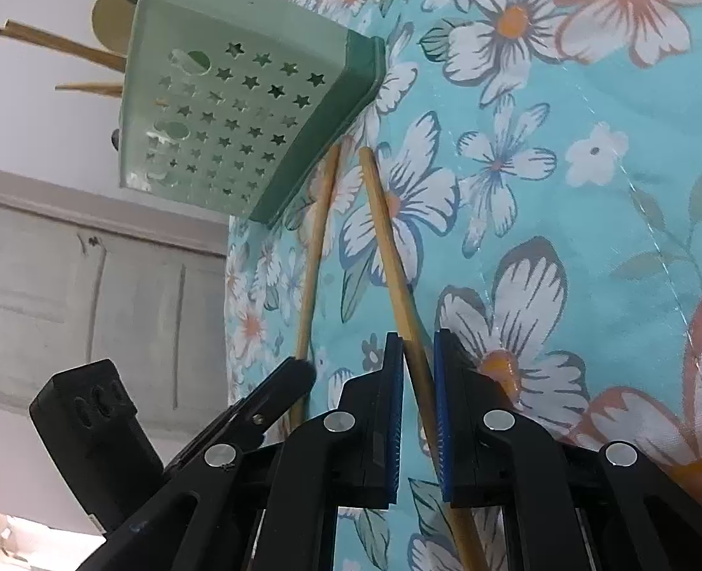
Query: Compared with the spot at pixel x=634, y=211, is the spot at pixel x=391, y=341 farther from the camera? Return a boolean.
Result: True
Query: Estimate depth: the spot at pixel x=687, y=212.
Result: About 5.6cm
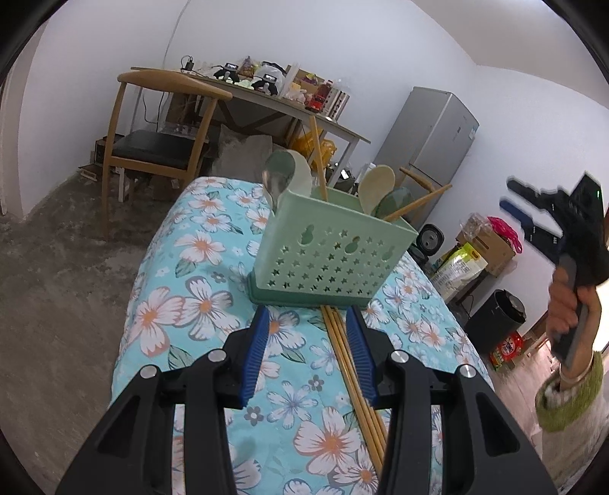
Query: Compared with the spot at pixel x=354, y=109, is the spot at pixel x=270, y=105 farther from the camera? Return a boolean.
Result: False
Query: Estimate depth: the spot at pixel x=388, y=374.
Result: About 7.4cm
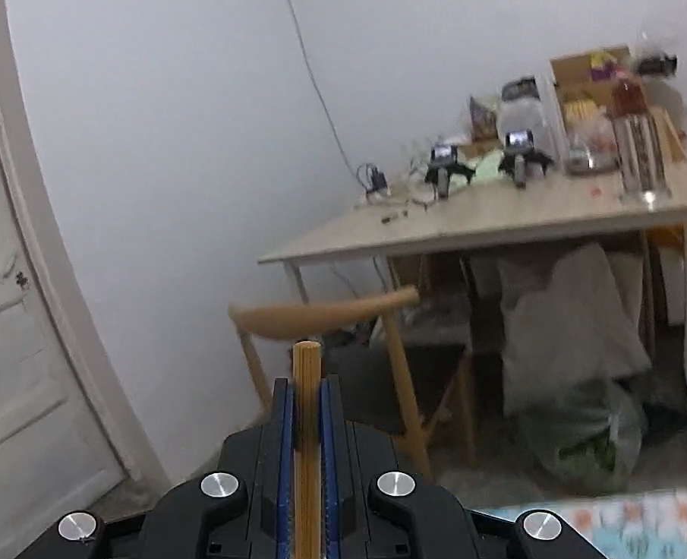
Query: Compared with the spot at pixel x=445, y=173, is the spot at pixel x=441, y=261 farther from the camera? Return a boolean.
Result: True
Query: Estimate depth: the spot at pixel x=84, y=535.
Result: About 5.9cm
